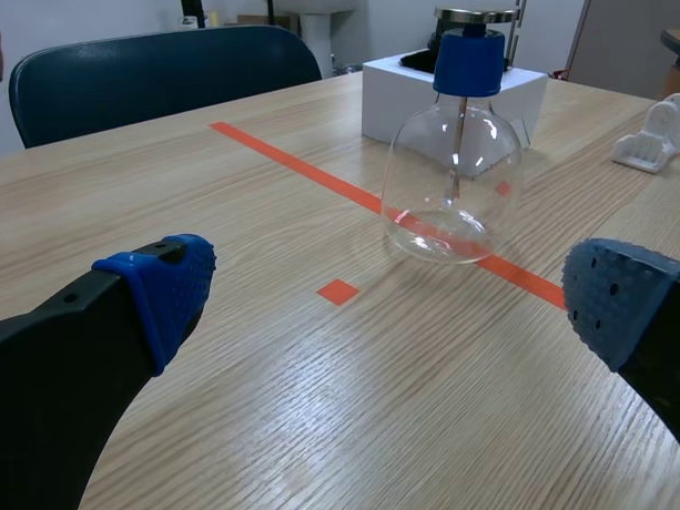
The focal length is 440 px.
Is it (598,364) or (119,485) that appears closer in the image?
(119,485)

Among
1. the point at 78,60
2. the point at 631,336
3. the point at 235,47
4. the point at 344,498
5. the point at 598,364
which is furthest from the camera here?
the point at 235,47

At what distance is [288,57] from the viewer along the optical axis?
69.1cm

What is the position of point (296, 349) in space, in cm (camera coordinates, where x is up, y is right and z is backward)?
(-5.2, -2.3, -23.7)

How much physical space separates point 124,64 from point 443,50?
0.452 meters

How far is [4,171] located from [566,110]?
666 millimetres

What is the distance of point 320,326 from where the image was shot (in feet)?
0.827

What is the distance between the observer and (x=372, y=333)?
24.8cm

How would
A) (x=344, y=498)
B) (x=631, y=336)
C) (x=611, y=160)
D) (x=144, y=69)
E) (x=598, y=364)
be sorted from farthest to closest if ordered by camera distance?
(x=144, y=69) → (x=611, y=160) → (x=598, y=364) → (x=344, y=498) → (x=631, y=336)

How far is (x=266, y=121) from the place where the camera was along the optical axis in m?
0.536

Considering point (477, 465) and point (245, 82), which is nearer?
point (477, 465)

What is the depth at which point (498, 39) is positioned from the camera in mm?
248

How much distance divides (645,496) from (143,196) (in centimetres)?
38.4

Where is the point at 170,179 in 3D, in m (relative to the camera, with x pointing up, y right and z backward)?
(0.070, -0.156, -0.403)

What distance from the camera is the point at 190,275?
0.100 metres

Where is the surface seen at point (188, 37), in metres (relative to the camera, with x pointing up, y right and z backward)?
(0.302, -0.210, -0.606)

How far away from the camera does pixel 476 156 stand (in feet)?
0.851

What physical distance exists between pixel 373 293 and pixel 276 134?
28.9 cm

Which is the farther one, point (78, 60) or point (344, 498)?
point (78, 60)

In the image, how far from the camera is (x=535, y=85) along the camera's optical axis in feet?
1.402

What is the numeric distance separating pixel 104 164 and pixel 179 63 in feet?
0.783

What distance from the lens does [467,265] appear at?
0.993 feet

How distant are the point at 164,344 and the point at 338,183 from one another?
321 millimetres
